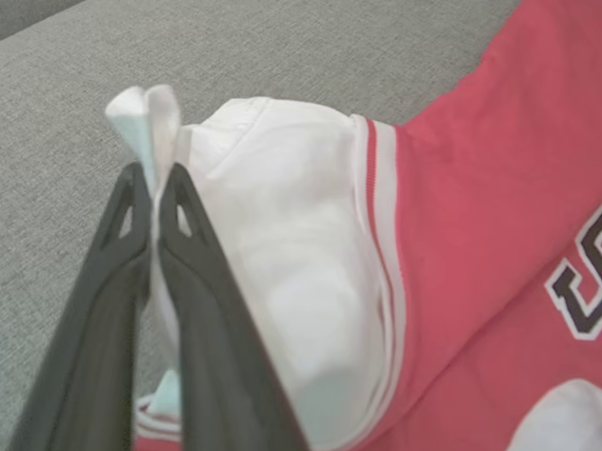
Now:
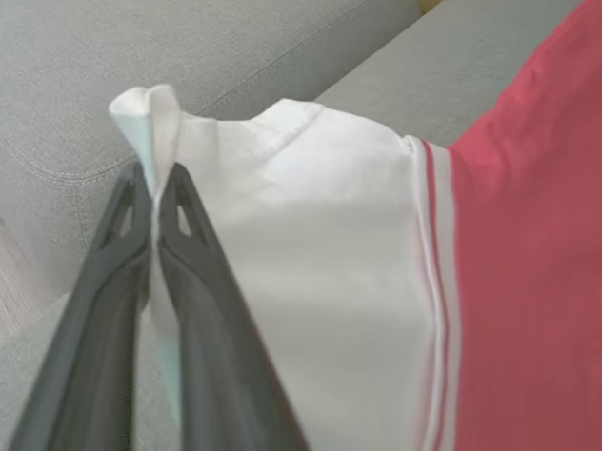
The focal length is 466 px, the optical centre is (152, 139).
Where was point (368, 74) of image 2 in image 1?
out of view
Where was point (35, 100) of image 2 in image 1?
out of view
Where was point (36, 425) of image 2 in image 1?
on the gripper
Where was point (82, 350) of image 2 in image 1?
on the gripper
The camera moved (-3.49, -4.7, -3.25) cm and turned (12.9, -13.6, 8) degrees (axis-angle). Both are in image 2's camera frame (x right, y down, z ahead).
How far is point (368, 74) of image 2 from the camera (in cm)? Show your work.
Same point in image 1: out of view, so can't triangulate
Depth by eye ≈ 39.3 cm
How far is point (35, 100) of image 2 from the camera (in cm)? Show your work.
Same point in image 1: out of view, so can't triangulate
Depth by eye ≈ 49.6 cm
